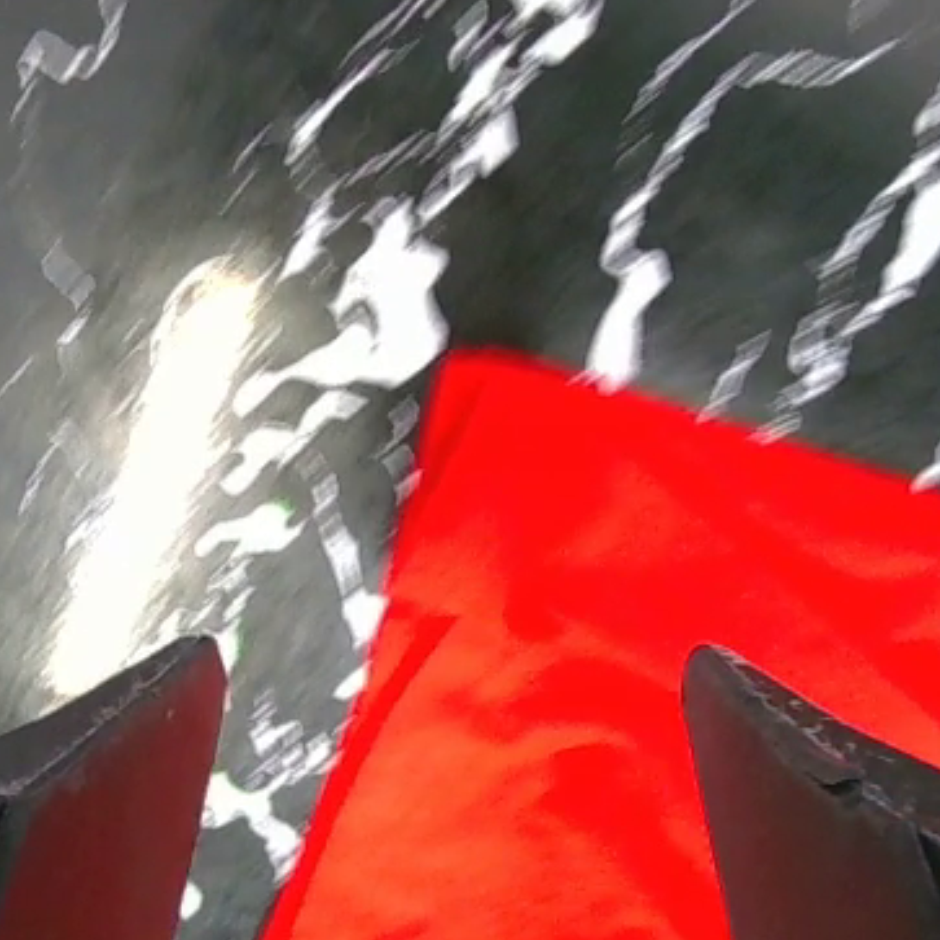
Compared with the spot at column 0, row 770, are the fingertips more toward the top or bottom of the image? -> The fingertips are nearer the top of the image than the spot at column 0, row 770.
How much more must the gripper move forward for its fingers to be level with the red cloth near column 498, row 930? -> Estimated 1.9 centimetres.
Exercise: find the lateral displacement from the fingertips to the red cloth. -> Best guess: 1.1 centimetres to the right.
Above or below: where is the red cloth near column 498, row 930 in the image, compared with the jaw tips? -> The red cloth near column 498, row 930 appears below the jaw tips in the image.
